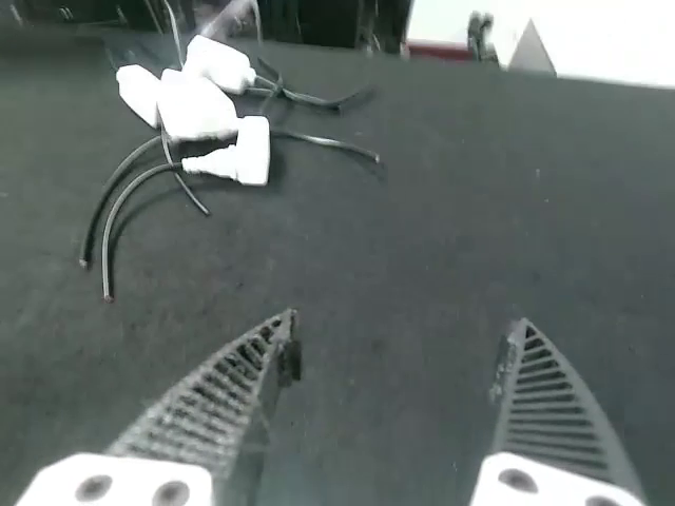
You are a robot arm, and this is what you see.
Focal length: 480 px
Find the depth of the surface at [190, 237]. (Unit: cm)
Estimated at 32.1cm.
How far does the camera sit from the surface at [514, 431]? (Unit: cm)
The depth is 8.6cm.
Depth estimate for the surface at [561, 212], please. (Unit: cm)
About 35.1cm.
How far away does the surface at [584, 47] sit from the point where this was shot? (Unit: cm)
Its depth is about 89.7cm.
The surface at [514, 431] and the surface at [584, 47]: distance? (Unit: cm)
100.8cm or so.
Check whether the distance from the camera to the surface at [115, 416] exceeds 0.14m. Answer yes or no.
yes
